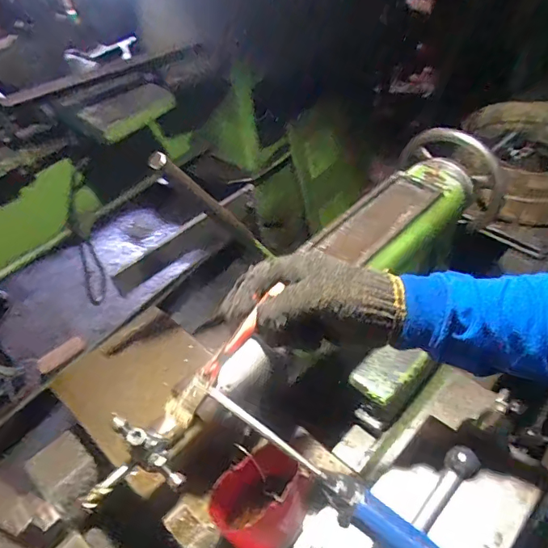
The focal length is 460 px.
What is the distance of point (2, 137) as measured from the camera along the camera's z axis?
50.47 inches

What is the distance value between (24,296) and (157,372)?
3.735 ft

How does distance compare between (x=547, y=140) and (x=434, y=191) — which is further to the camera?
(x=547, y=140)

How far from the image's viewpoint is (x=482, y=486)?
506 mm

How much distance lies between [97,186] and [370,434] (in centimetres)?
120.1

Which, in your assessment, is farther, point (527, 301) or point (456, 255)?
point (456, 255)

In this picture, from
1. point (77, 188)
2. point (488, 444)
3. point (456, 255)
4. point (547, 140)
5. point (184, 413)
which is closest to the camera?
point (184, 413)

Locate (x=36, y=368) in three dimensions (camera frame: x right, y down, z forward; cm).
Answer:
(-78.1, 31.0, 150.6)

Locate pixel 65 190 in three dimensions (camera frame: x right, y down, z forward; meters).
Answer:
(-0.679, -0.271, 1.500)

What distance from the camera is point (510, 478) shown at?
0.51 m

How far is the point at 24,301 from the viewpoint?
1.62m

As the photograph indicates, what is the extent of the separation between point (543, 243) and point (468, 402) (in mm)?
577

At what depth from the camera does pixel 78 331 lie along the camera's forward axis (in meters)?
1.67

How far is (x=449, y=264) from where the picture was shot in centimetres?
109.4

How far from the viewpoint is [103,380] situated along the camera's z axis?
0.73 meters

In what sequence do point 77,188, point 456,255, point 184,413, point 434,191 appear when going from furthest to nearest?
point 77,188 > point 456,255 > point 434,191 > point 184,413

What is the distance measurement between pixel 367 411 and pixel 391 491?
18.0cm

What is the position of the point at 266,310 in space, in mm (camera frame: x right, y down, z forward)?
(-7, 33, 402)

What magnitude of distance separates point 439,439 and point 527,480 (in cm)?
10.0

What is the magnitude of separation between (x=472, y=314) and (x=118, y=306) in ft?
4.85

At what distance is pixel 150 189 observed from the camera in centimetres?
152.1

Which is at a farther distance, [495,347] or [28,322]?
[28,322]

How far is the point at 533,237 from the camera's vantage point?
106.6 centimetres
